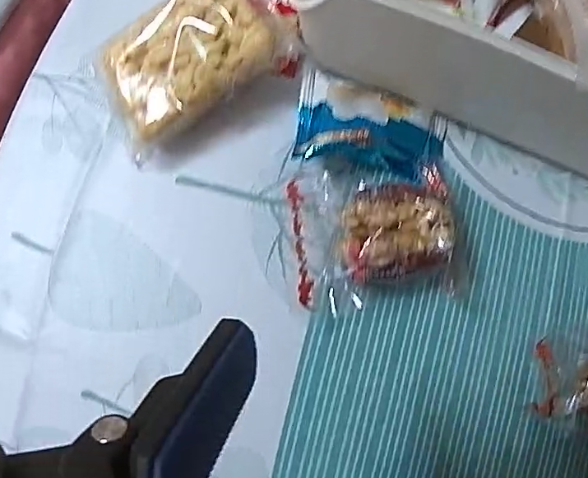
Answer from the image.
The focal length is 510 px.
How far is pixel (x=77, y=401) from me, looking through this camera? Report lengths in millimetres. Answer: The camera sees pixel (x=77, y=401) at a depth of 235 mm.
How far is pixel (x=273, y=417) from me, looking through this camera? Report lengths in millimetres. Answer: The camera sees pixel (x=273, y=417) at a depth of 231 mm.
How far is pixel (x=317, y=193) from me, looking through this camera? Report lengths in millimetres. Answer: The camera sees pixel (x=317, y=193) at a depth of 254 mm.
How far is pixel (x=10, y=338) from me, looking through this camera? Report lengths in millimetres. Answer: The camera sees pixel (x=10, y=338) at a depth of 243 mm.
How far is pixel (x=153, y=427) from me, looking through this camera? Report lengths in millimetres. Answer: The camera sees pixel (x=153, y=427) at a depth of 84 mm.
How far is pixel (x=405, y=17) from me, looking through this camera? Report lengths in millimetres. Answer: The camera sees pixel (x=405, y=17) at a depth of 183 mm.
